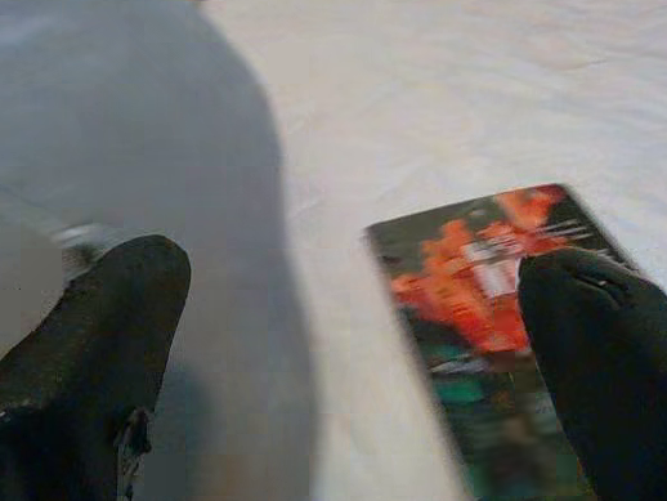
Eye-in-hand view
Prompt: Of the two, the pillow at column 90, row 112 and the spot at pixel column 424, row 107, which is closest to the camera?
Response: The pillow at column 90, row 112 is in front.

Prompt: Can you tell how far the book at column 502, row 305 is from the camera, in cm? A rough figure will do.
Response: I'd say 32 centimetres.

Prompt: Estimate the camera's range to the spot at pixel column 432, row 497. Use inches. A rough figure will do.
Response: The depth is 10 inches.

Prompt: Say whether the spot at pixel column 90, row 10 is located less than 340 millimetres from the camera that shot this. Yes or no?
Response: yes

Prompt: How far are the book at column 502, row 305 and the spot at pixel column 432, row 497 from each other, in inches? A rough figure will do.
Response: About 5 inches, straight-line.

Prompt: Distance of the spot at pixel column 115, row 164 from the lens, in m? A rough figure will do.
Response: 0.17 metres, roughly.

